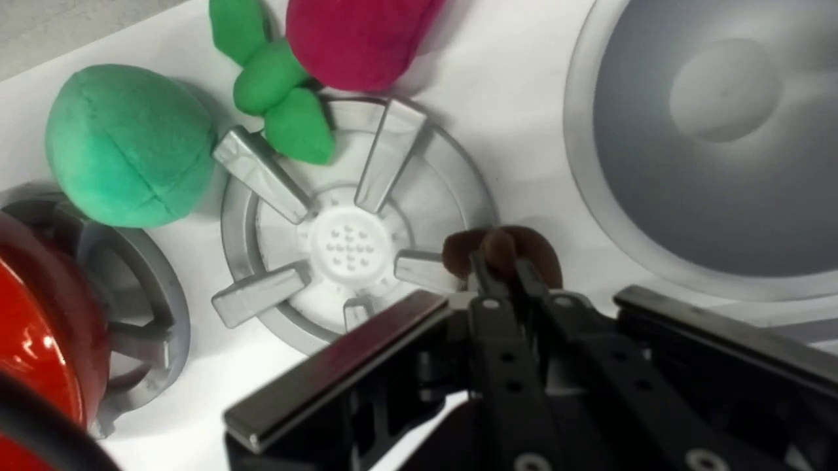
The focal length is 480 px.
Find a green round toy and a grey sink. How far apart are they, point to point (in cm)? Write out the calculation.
Green round toy: pixel (127, 147), depth ≈ 17.6 cm
Grey sink: pixel (582, 130), depth ≈ 19.4 cm
Offset in the image plane ≈ 17.3 cm
Depth offset = 19.4 − 17.6 = 1.8 cm
Total distance = √(offset in the image plane² + depth offset²) = √(17.3² + 1.8²) = 17.4 cm
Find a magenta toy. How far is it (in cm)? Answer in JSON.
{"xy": [361, 40], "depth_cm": 16.6}
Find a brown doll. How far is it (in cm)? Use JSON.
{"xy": [541, 253], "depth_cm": 17.3}
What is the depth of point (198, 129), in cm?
19.8
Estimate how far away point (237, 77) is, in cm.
20.7
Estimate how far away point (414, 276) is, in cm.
20.3
